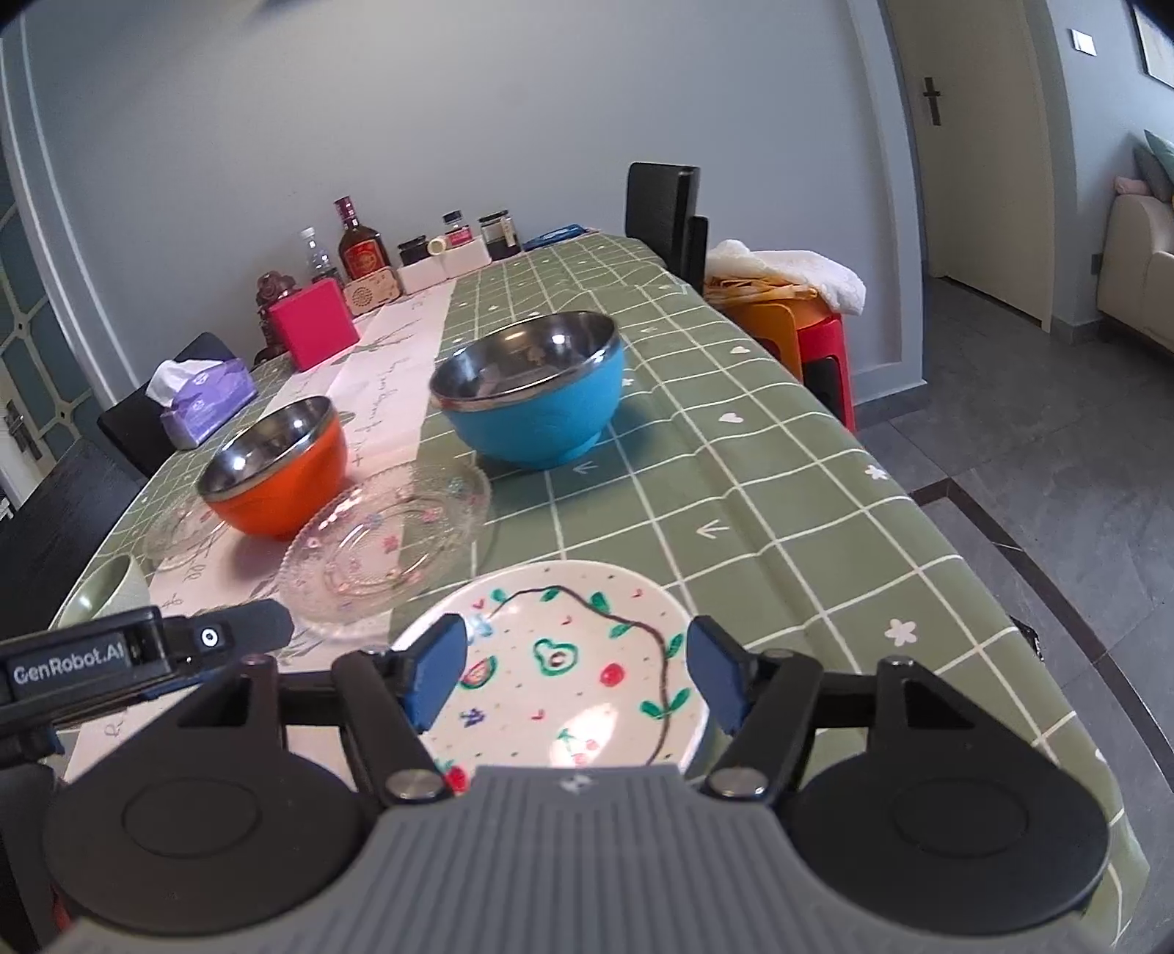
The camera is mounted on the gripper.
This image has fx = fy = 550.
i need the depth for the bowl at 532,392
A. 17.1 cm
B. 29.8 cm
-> B
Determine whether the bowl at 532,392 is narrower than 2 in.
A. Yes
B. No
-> B
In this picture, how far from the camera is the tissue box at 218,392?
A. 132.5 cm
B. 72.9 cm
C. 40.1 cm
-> B
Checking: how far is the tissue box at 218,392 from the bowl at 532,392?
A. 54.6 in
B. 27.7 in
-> B
